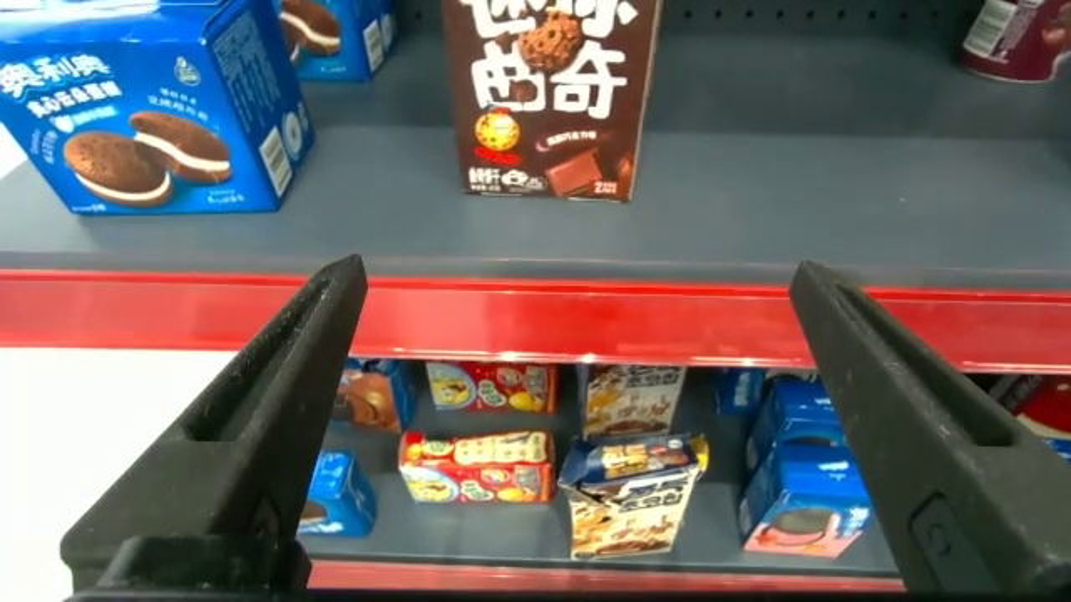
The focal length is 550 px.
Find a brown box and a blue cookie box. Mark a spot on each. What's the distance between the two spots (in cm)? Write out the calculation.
Brown box: pixel (553, 57), depth ≈ 23.6 cm
Blue cookie box: pixel (809, 479), depth ≈ 47.0 cm
Gap in the image plane ≈ 34.2 cm
Depth gap = 47.0 − 23.6 = 23.4 cm
Distance = √(gap in the image plane² + depth gap²) = √(34.2² + 23.4²) = 41.4 cm
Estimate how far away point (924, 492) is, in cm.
8.2
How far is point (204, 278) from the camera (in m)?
0.251
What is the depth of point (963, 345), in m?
0.252
